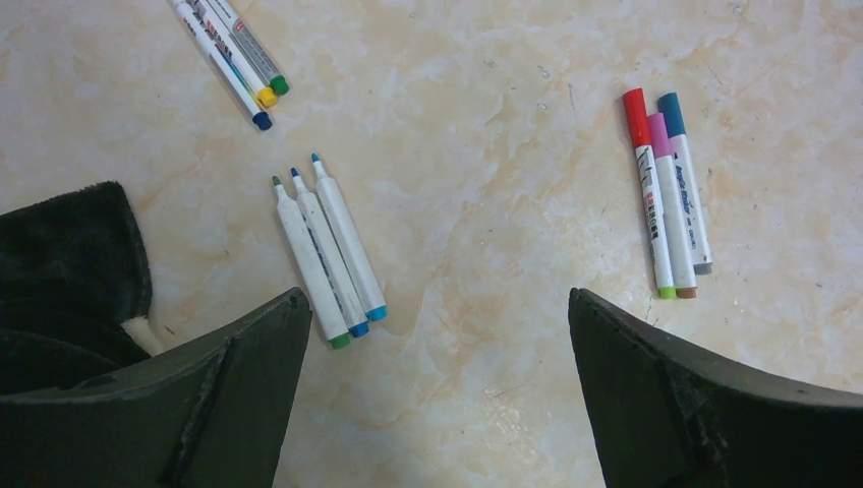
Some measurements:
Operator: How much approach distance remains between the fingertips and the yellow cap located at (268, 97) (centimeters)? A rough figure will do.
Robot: approximately 17 cm
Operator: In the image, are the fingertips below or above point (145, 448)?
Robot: above
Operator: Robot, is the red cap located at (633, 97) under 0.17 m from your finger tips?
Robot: no
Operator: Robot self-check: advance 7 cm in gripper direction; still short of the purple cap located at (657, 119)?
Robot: yes
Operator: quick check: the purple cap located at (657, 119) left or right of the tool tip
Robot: right
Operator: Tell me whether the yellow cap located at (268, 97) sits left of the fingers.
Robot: yes
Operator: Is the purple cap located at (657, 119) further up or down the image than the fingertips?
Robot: up
